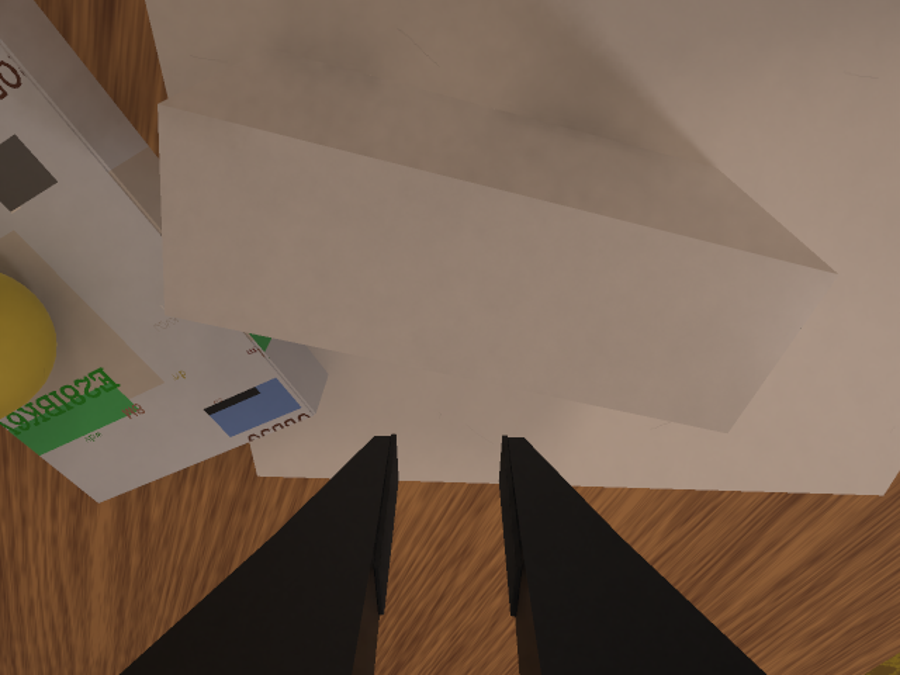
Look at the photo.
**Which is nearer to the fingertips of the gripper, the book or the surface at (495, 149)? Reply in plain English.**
the surface at (495, 149)

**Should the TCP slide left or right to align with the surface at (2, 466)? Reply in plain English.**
From what I can see, left.

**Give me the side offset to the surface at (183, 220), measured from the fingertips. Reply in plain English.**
6.5 cm left, approximately.

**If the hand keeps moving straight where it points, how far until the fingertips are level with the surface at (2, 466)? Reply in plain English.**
I'd say 15.0 cm.

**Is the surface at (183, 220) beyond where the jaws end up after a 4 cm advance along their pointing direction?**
Yes

